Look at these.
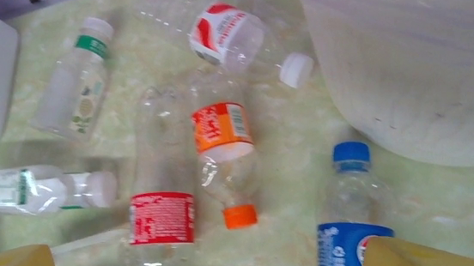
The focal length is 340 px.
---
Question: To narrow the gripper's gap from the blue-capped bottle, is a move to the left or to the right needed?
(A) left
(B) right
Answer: B

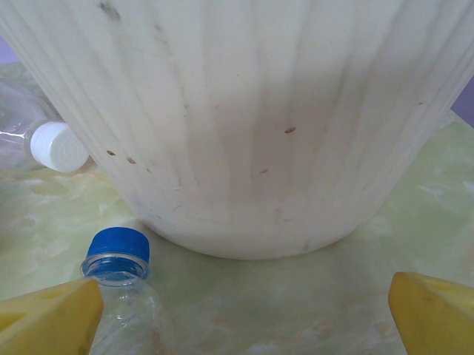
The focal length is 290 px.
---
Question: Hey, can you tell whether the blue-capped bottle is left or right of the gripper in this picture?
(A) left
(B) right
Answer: A

